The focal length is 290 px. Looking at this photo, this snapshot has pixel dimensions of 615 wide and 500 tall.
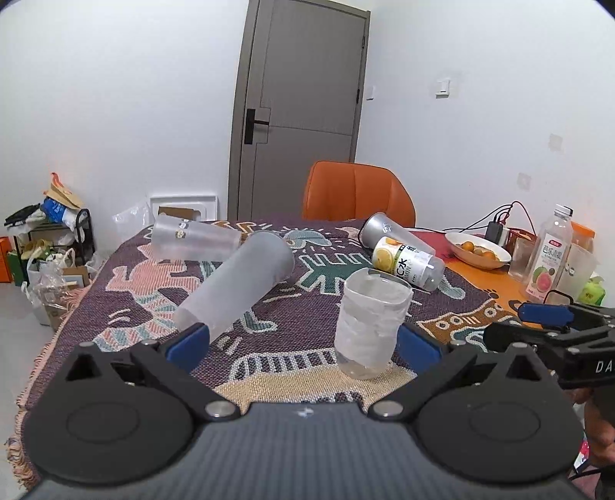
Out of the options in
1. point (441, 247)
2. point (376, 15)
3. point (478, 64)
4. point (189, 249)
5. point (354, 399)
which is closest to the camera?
point (354, 399)

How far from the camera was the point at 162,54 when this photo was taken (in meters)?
1.281

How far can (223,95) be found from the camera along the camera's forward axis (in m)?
1.536

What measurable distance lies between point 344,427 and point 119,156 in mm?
1964

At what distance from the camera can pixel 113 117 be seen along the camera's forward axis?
1341 mm

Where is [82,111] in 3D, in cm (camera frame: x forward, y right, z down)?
(122.8, -141.6, -92.7)

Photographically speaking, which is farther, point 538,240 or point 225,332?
point 538,240

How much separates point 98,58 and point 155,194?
3.472 feet

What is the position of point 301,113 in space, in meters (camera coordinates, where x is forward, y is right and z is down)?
(1.733, -0.017, -0.955)

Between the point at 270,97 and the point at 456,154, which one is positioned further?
the point at 270,97

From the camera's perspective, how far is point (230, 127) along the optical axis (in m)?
1.638

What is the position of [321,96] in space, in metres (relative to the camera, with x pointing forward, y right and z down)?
(1.722, 0.118, -1.089)

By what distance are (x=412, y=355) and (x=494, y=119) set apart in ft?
3.878

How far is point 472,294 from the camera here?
0.449m

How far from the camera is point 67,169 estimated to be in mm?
1333

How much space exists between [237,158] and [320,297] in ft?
5.080

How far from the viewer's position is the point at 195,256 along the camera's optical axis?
1.539ft

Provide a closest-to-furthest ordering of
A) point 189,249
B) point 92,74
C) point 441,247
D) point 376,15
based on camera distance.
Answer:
point 189,249, point 441,247, point 92,74, point 376,15

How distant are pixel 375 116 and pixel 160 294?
1758mm

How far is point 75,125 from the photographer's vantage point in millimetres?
1245

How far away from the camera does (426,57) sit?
1.136 m

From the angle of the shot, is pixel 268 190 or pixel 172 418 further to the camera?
pixel 268 190

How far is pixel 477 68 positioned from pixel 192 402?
1.400 m
